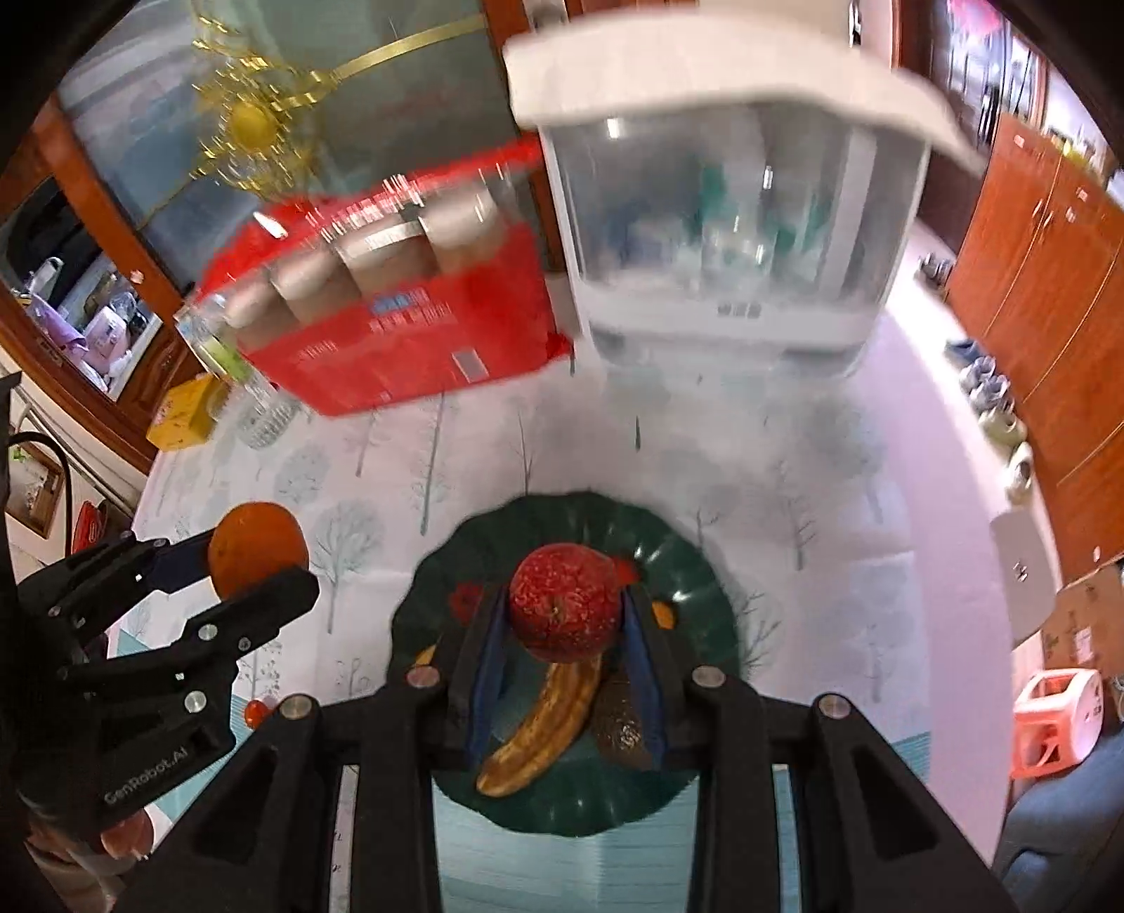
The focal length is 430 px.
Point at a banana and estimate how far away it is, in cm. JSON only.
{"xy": [560, 711], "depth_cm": 22.8}
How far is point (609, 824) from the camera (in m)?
0.201
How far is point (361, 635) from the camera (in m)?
0.312
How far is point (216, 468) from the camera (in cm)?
44.7
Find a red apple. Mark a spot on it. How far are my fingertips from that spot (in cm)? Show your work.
Where the fingertips would meet: at (567, 601), depth ≈ 12.9 cm
Red apple: at (563, 597), depth ≈ 10.3 cm
Forward = object depth − fingertip depth = 10.3 − 12.9 = -2.6 cm
Right of the fingertips ≈ -0.1 cm
Down from the fingertips ≈ -0.8 cm
Distance = √(forward² + right² + down²) = √((-2.6)² + (-0.1)² + (-0.8)²) = 2.7 cm
